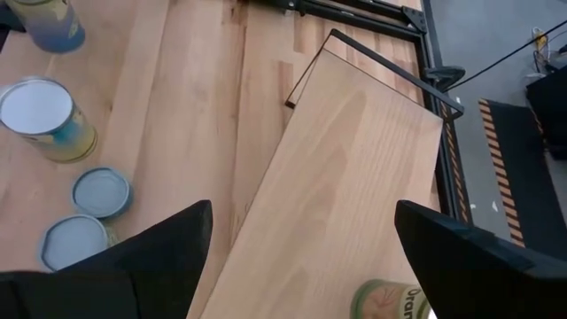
Would the gripper have to move left or right to meet the can at 42,115?
left
What forward advance puts the fingertips level with the can at 42,115 (cm)?
20.1 centimetres
